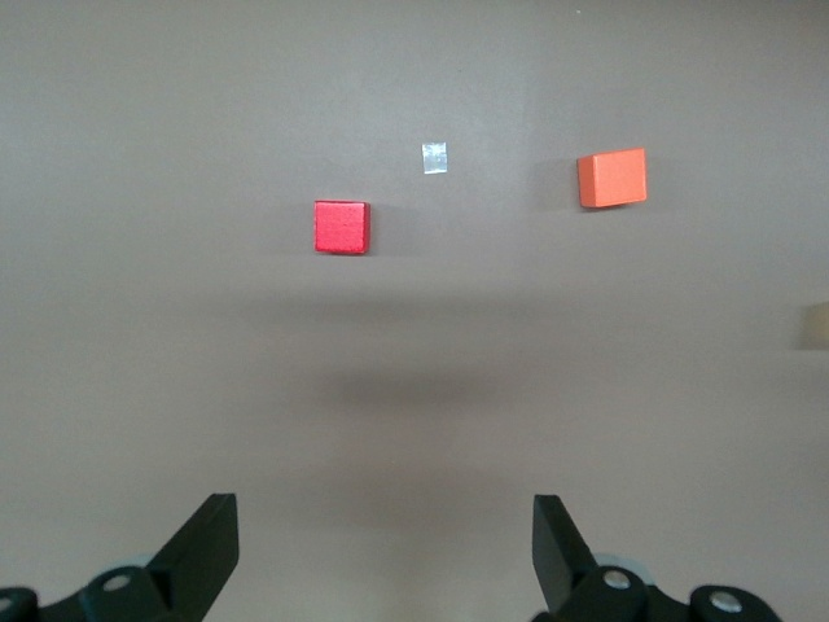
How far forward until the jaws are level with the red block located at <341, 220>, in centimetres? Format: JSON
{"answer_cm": 32.2}
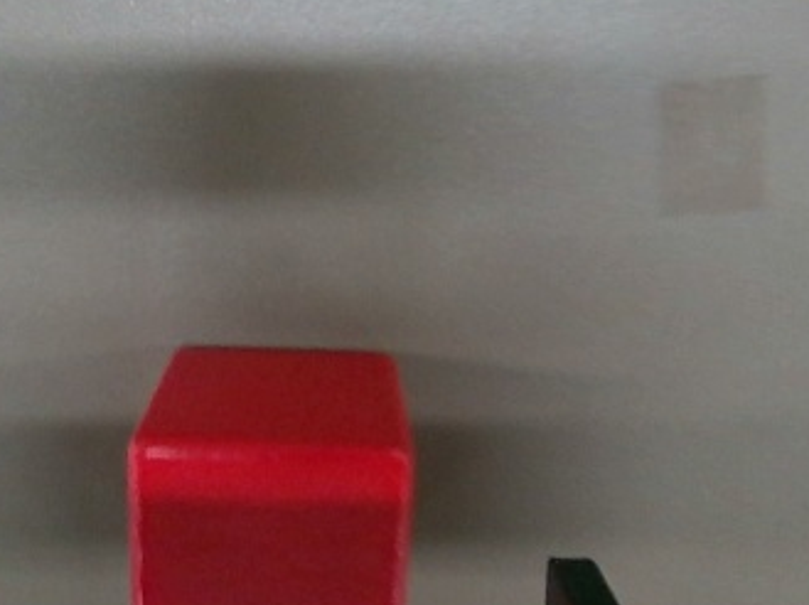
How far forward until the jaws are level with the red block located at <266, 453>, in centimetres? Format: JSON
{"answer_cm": 0.8}
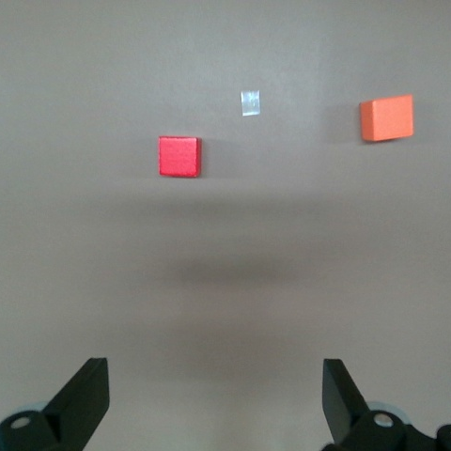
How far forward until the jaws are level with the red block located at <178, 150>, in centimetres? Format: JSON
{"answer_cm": 29.8}
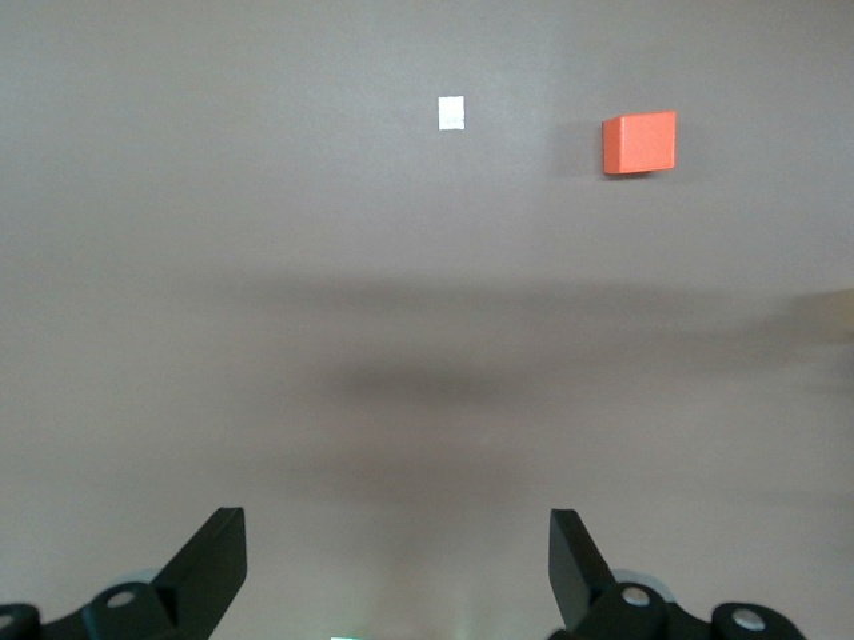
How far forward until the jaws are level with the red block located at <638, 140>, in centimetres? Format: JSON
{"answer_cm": 31.2}
